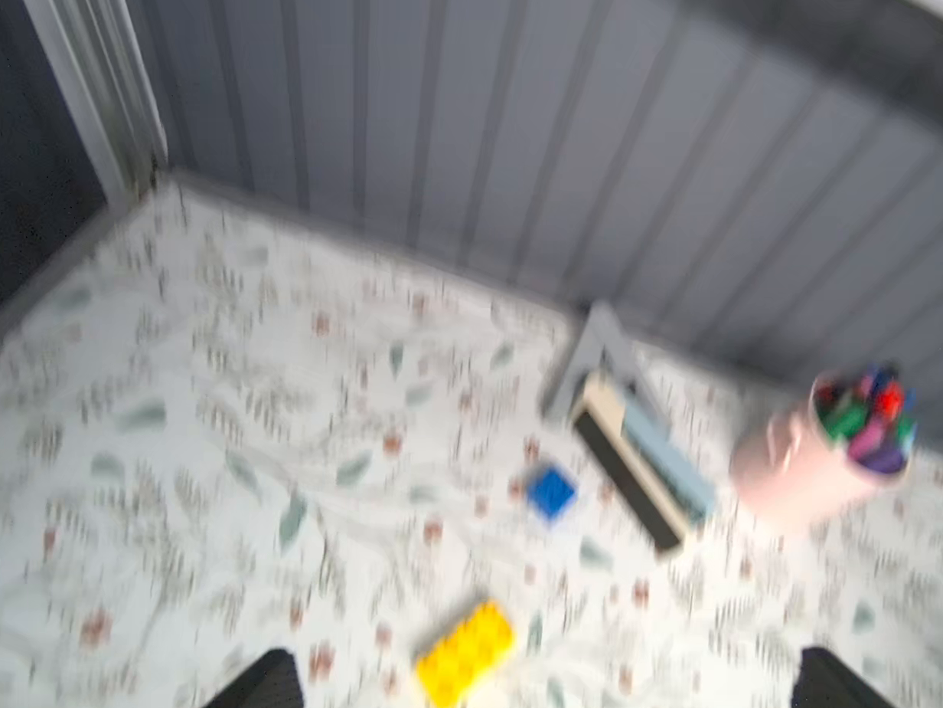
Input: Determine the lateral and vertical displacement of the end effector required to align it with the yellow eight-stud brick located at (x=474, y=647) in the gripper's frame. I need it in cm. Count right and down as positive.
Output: (-4.3, 20.6)
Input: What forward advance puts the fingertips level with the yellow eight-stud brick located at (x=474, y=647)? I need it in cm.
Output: 16.2
